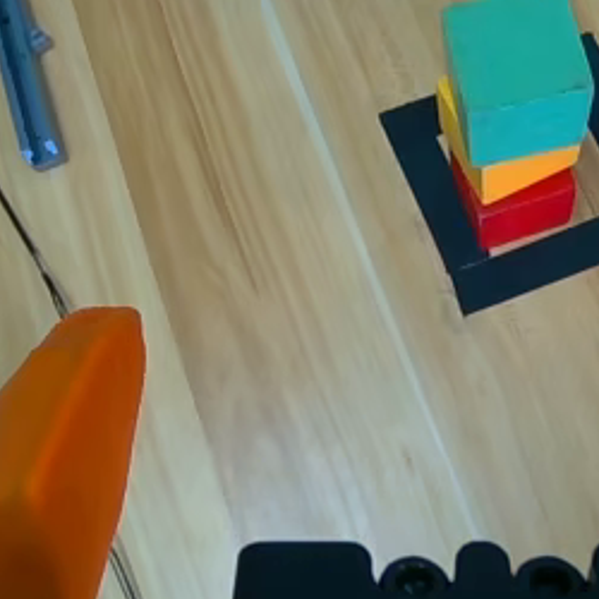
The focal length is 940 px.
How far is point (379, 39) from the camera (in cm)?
43.6
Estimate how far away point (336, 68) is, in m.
0.435
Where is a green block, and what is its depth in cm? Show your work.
Location: (523, 80)
Opposite edges: (456, 89), (586, 58)
Apparent size = √((586 - 456)² + (89 - 58)²) = 134 px
Real size ≈ 4.2 cm
Distance = focal length · real size / apparent size = 940 · 4.2 / 134 = 29.5 cm
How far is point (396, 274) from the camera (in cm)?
40.3
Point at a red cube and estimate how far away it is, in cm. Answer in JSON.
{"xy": [545, 207], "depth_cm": 37.6}
